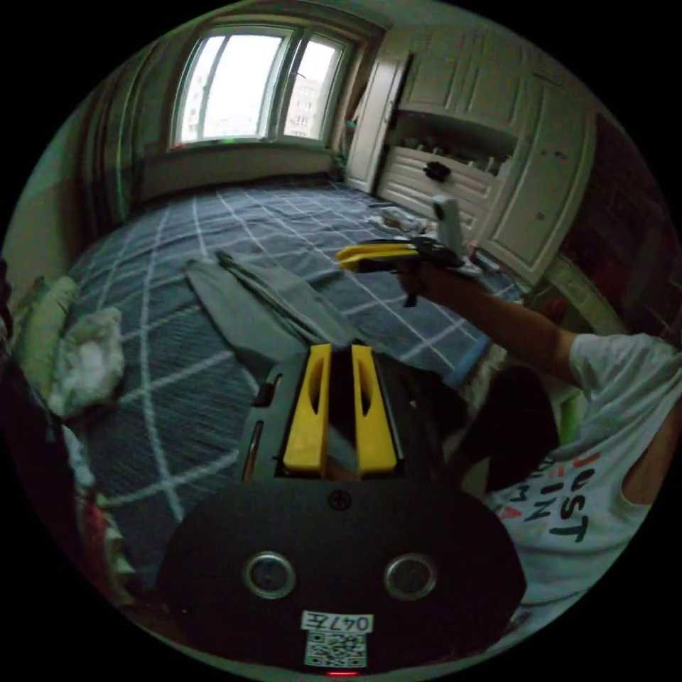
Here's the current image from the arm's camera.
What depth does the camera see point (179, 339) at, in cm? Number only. 34.5
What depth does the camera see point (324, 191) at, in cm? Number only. 157.9
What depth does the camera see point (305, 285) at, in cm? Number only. 53.7
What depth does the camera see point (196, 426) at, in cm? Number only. 25.4
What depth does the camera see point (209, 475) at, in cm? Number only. 21.4
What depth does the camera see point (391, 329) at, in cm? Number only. 51.7
